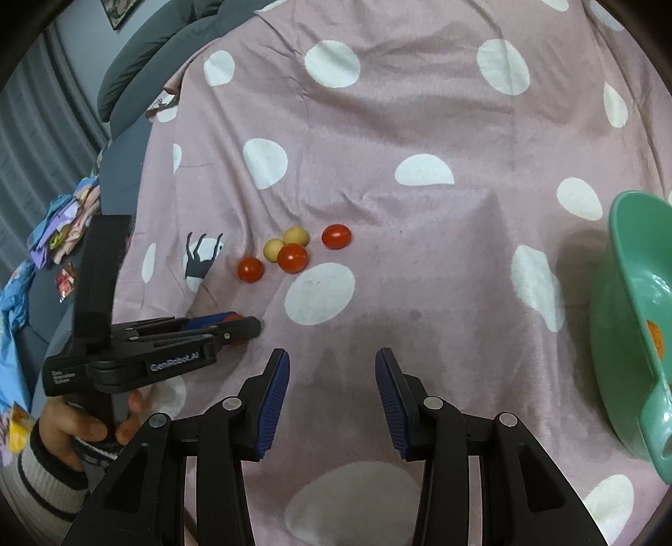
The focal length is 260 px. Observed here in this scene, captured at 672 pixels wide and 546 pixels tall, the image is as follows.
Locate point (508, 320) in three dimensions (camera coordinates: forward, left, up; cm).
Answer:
(13.2, -10.7, -2.8)

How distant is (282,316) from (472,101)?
1.014 ft

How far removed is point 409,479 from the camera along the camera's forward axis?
10.1cm

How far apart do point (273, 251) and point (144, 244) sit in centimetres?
31.2

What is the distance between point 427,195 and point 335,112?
15.6 cm

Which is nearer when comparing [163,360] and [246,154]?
[163,360]

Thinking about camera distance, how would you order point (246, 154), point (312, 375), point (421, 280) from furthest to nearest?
point (246, 154) → point (421, 280) → point (312, 375)

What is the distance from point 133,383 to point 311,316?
0.500 ft

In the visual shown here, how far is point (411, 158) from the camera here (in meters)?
0.278

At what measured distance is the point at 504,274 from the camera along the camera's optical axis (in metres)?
0.151

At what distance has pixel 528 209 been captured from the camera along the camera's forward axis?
208mm

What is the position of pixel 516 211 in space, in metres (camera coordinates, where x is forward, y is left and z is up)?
(0.183, -0.158, 0.056)

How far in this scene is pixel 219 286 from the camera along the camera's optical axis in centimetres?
25.1

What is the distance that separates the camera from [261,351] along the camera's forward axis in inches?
8.17

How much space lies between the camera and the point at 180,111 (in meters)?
0.311

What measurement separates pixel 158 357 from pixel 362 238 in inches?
8.43

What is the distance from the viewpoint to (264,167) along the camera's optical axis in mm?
292

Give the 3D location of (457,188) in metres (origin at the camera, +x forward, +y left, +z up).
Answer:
(0.225, -0.118, 0.084)

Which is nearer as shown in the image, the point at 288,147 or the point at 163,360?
the point at 163,360

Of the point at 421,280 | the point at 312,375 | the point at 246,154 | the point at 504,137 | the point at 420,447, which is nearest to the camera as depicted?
the point at 420,447

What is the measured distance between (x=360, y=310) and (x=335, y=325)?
24mm

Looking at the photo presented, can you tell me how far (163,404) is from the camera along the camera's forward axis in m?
0.167

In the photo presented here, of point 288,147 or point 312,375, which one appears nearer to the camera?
point 312,375
